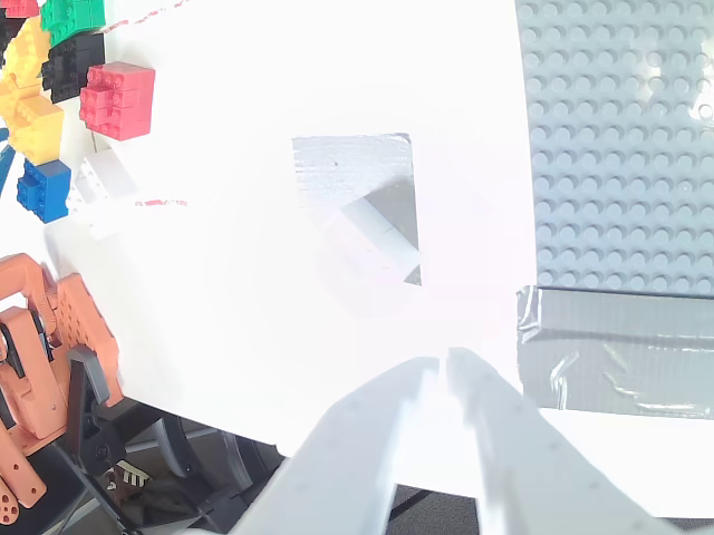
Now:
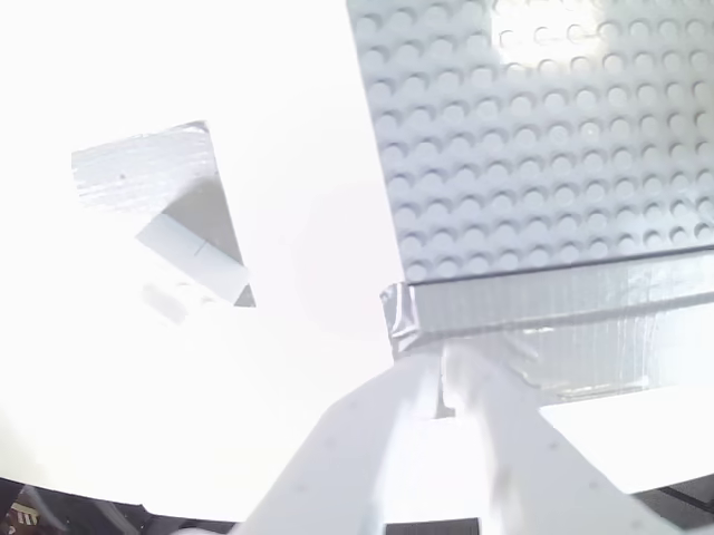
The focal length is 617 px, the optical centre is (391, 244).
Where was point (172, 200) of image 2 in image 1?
[373, 189]
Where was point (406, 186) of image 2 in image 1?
[548, 210]
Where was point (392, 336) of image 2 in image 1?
[519, 327]
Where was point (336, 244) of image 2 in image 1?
[491, 246]
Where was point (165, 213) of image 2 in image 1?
[365, 198]
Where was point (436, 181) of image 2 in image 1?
[572, 209]
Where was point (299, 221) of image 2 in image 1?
[467, 223]
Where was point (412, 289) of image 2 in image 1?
[540, 291]
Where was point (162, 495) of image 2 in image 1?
[293, 440]
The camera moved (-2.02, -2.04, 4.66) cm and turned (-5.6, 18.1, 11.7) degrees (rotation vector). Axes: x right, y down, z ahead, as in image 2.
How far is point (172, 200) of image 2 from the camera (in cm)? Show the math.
Match in image 1: (373, 189)
Lens distortion: too large to triangulate
Estimated depth ~ 16.2 cm
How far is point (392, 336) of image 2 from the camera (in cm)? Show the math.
Match in image 1: (519, 327)
Lens distortion: small
With the camera's turn undone = (519, 327) rotated by (5.6, -18.1, -11.7) degrees = (331, 258)
Shift in y = 258 - 336 = -78 px
Pixels from centre = 258 - 244 = 14 px
Depth = (focal length * move down - pixels from centre * move ahead) / shift = (617 * (-2.04) - 14 * 4.66) / (-78) = (-1258.68 - 65.24) / (-78) = -1323.92 / (-78) = 17.0 cm
